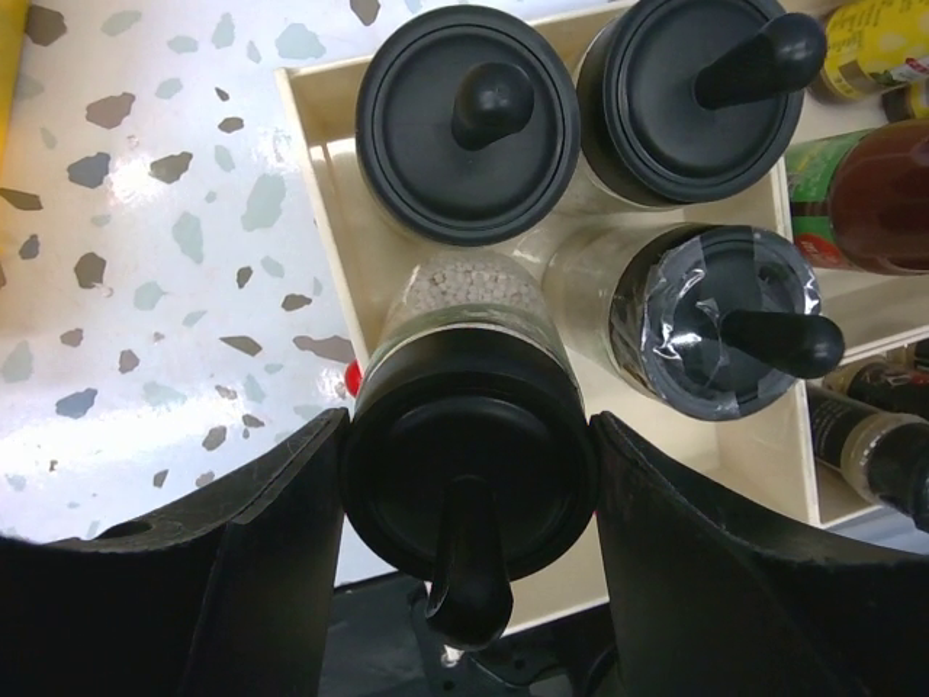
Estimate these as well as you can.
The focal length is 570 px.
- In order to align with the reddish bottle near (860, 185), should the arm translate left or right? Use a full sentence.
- From the hand's current position, the reddish bottle near (860, 185) is to the right.
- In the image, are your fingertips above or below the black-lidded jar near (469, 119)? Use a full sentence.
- The fingertips appear below the black-lidded jar near (469, 119) in the image.
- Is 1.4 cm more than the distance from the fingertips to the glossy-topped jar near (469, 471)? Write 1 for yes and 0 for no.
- 0
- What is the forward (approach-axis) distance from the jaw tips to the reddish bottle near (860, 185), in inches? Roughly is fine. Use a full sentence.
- Counting only the direction the gripper points, the reddish bottle near (860, 185) is ahead of the jaw tips by 3 in.
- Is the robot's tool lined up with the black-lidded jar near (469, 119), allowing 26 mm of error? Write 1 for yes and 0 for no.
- 0
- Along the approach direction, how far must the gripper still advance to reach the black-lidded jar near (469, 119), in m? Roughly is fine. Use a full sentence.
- Moving straight along its axis, the tool tip reaches the level of the black-lidded jar near (469, 119) after 0.04 m.
